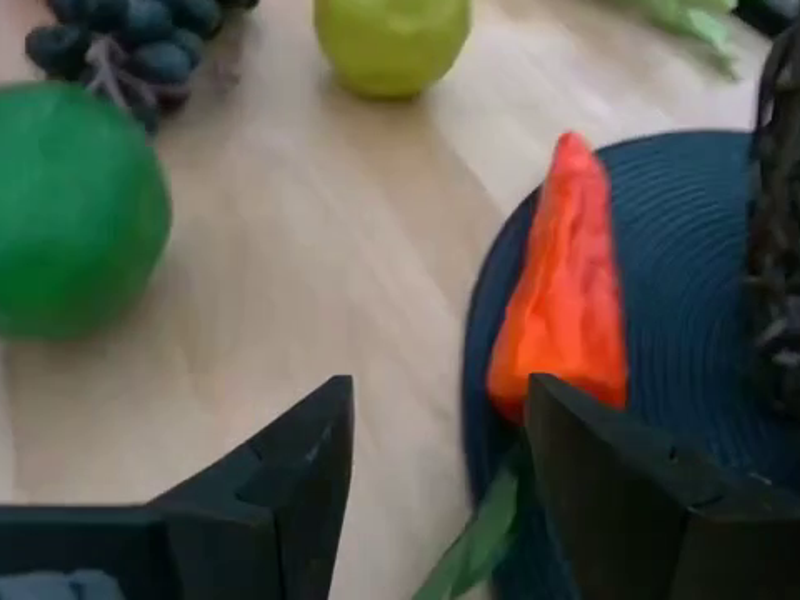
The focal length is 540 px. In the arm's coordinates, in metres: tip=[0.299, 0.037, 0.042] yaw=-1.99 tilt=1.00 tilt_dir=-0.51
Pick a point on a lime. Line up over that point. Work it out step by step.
Lime: at (24, 199)
Where the gripper would land: (396, 488)
Offset right in the picture ≈ -0.100 m
Offset up in the picture ≈ 0.047 m
Picture right, in the arm's axes = (cos(yaw), sin(yaw)) = (cos(-1.99), sin(-1.99)) = (-0.407, -0.913)
Picture up, in the arm's axes = (-sin(yaw), cos(yaw)) = (0.913, -0.407)
Move = offset right × picture right + offset up × picture up = -0.100 × (-0.407, -0.913) + 0.047 × (0.913, -0.407) = (0.084, 0.072) m
New position = tip + move = (0.299, 0.037) + (0.084, 0.072) = (0.383, 0.109) m
Length of the move = √(0.084² + 0.072²) = 0.111 m
Lined up to begin with (within 0.02 m)? 0.111 ≥ 0.02, so no
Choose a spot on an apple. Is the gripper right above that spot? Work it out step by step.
Apple: at (390, 40)
Where the gripper would land: (396, 488)
Offset right in the picture ≈ -0.007 m
Offset up in the picture ≈ 0.182 m
Picture right, in the arm's axes = (cos(yaw), sin(yaw)) = (cos(-1.99), sin(-1.99)) = (-0.407, -0.913)
Picture up, in the arm's axes = (-sin(yaw), cos(yaw)) = (0.913, -0.407)
Move = offset right × picture right + offset up × picture up = -0.007 × (-0.407, -0.913) + 0.182 × (0.913, -0.407) = (0.169, -0.068) m
New position = tip + move = (0.299, 0.037) + (0.169, -0.068) = (0.468, -0.031) m
Length of the move = √(0.169² + (-0.068)²) = 0.182 m
Lined up (within 0.02 m)? 0.182 ≥ 0.02, so no
